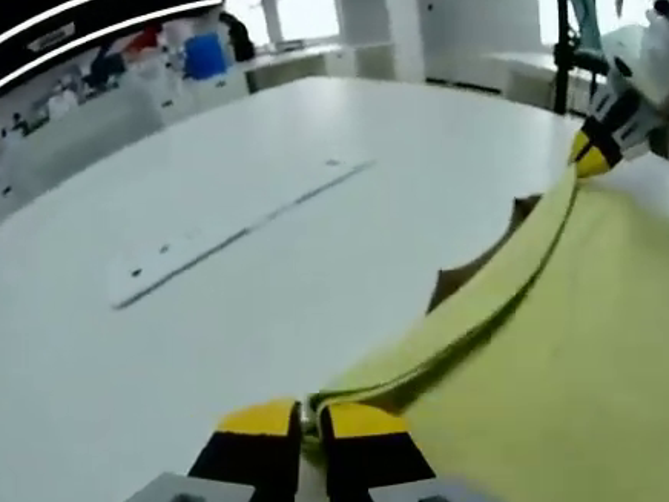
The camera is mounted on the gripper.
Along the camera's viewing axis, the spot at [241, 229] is 26.1 centimetres out.
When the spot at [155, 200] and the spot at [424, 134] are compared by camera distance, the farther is the spot at [424, 134].
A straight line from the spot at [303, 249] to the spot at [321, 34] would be 554.6 centimetres long.
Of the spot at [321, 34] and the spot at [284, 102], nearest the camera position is the spot at [284, 102].
